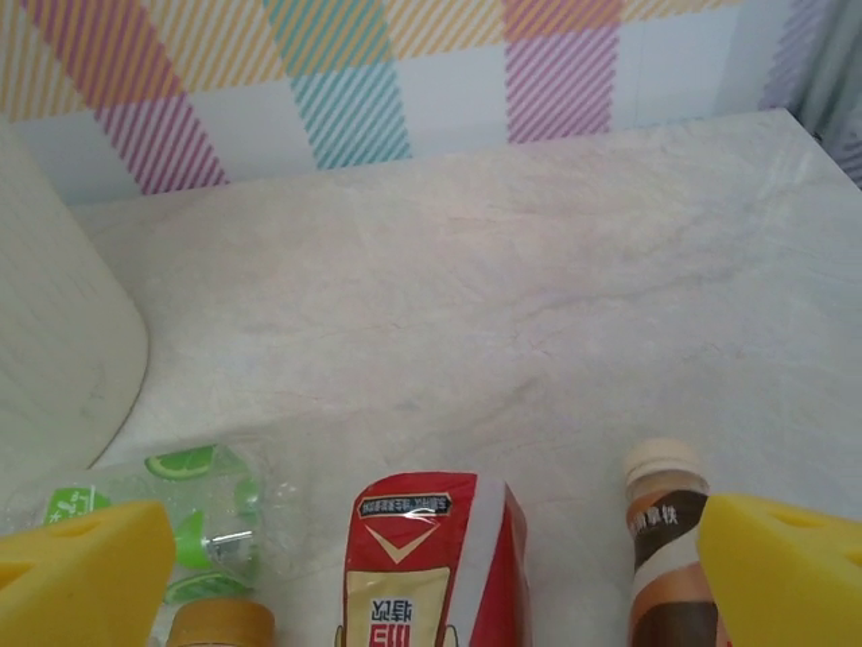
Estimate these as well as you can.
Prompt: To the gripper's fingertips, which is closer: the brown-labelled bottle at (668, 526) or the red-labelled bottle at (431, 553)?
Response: The red-labelled bottle

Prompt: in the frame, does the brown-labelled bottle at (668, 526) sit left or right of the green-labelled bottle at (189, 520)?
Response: Right

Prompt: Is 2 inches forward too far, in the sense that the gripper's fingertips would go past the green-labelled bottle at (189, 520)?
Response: No

